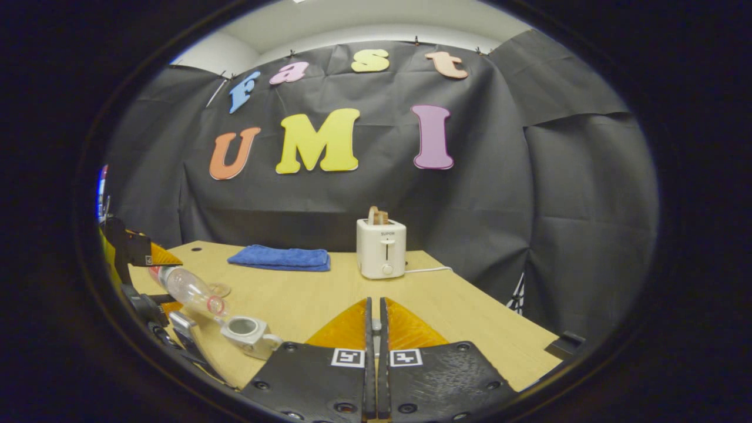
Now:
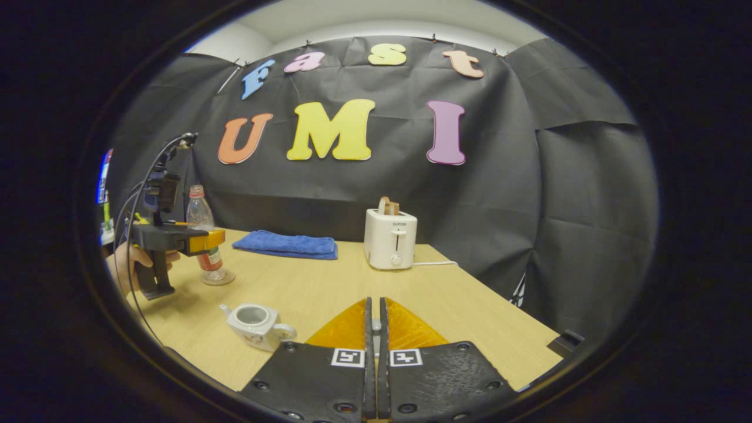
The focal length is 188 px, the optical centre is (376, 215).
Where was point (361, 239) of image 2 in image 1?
[353, 250]
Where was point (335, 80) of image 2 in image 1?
[320, 90]
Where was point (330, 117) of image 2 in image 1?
[316, 129]
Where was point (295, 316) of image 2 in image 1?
[286, 326]
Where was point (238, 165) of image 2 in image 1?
[229, 181]
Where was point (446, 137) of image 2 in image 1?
[432, 142]
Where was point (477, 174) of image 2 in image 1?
[467, 176]
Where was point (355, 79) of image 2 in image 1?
[339, 88]
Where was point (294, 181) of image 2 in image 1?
[284, 194]
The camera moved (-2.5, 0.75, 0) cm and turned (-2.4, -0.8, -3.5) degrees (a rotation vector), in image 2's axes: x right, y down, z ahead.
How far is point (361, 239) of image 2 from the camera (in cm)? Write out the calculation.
Match in image 1: (353, 250)
Lens distortion: small
Corrected for the turn = (353, 250) rotated by (2.4, 0.8, 3.5) degrees = (354, 240)
Disparity in x = 354 − 361 = -7 px, too small to triangulate
Estimated depth ≈ 74.1 cm
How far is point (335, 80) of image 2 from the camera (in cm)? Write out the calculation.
Match in image 1: (320, 90)
Lens distortion: too large to triangulate
Estimated depth ≈ 66.5 cm
